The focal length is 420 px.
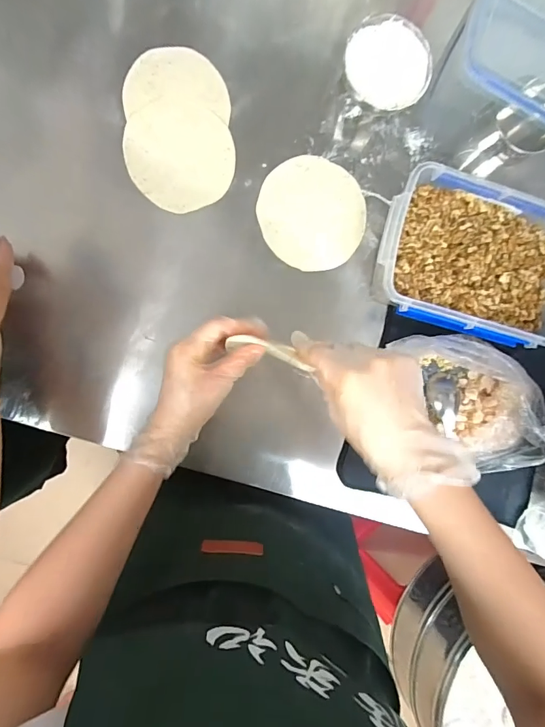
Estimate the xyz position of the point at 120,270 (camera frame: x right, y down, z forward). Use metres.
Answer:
(-0.340, -0.207, 0.931)

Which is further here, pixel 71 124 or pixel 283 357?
pixel 71 124

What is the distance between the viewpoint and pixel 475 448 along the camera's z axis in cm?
55.7

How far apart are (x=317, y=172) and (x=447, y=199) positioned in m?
0.168

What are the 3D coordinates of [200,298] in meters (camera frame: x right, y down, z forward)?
(-0.178, -0.160, 1.026)

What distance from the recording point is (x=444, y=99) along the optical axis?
60.9 cm

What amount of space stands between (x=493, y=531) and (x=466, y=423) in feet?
0.906

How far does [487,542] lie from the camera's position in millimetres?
314

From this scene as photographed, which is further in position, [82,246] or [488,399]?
[82,246]

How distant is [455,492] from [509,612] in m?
0.091

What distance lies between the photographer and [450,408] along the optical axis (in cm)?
57.2

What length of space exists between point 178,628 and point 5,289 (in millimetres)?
368

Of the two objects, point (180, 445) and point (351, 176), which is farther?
point (351, 176)

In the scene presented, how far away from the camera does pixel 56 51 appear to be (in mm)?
676

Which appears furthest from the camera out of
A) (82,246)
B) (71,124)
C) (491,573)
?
(82,246)

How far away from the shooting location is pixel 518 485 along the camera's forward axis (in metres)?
0.598

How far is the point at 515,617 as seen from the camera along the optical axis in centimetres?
30.1

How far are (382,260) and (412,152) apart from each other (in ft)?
0.627

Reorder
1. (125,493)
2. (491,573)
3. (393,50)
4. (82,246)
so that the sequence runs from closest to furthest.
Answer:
(491,573) → (125,493) → (393,50) → (82,246)

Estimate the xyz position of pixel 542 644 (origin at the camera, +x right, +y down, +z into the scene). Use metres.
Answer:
(0.193, 0.200, 0.297)

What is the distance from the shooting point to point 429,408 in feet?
1.891

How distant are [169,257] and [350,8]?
1.878ft

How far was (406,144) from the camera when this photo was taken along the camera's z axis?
571mm
